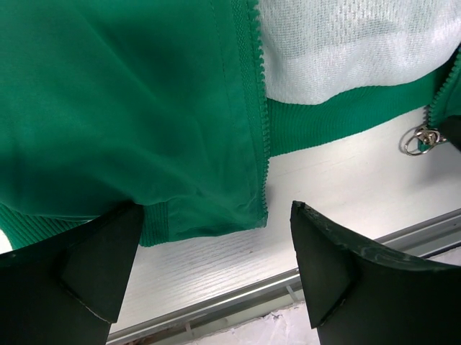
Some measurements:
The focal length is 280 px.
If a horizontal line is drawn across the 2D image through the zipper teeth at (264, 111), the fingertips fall below it.
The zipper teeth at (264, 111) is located 5.6 cm from the end effector's fingertips.
